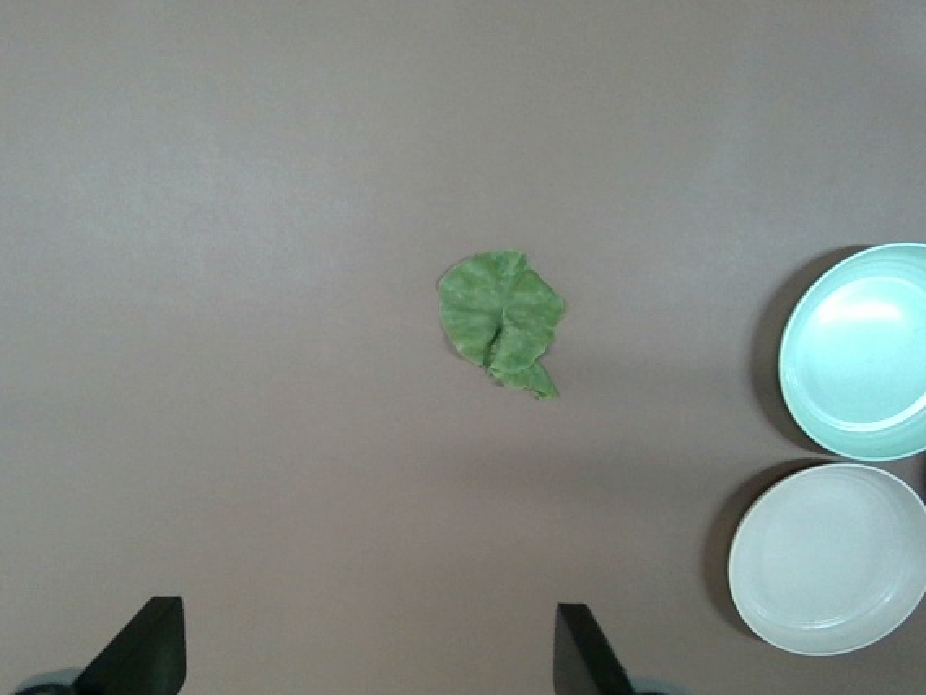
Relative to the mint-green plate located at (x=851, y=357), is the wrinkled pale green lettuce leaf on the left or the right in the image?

left

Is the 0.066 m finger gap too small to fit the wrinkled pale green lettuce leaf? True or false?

True.

